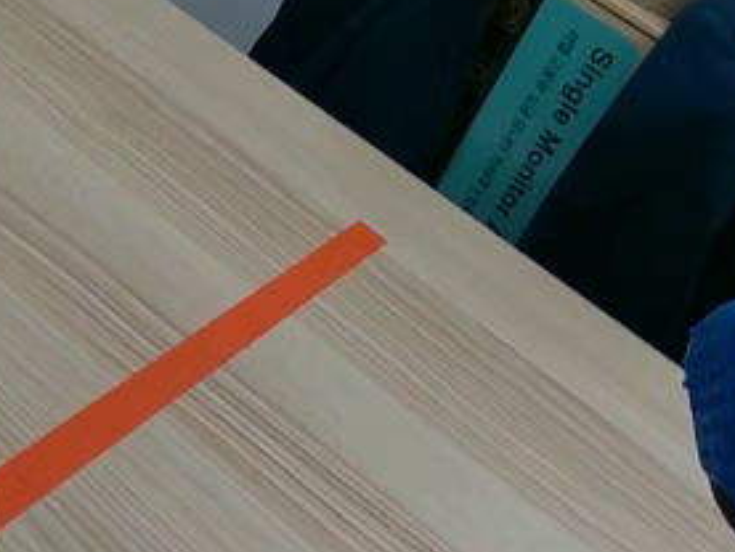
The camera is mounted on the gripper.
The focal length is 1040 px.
Taking depth into account, point x=144, y=232 and point x=149, y=354 are 3 inches apart.
For point x=149, y=354 versus point x=603, y=30, the deeper object is point x=603, y=30.
Comparing point x=107, y=364 with point x=200, y=179, the nearer to the camera is point x=107, y=364.
The camera sees point x=144, y=232 at a depth of 19 inches.
The estimated depth of point x=534, y=341 from the camera is 21 inches.
A string stretched from point x=107, y=364 to point x=603, y=30 would measure 13 inches.
Point x=449, y=513 is at a depth of 17 inches.
